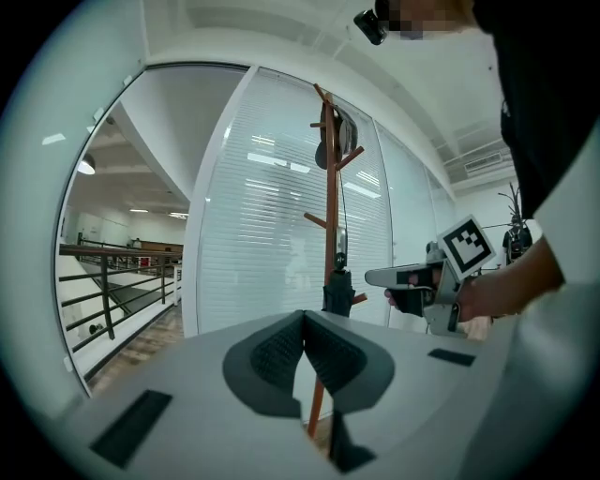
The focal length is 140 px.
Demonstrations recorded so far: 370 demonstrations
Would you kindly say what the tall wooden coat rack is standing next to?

The coat rack is standing next to a glass wall with blinds.

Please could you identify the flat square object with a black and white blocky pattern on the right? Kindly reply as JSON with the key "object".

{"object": "fiducial marker"}

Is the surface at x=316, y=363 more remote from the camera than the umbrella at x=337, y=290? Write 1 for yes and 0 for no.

0

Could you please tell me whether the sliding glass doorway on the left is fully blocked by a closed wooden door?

No, it is open.

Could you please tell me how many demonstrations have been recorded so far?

So far, 370 demonstrations have been recorded.

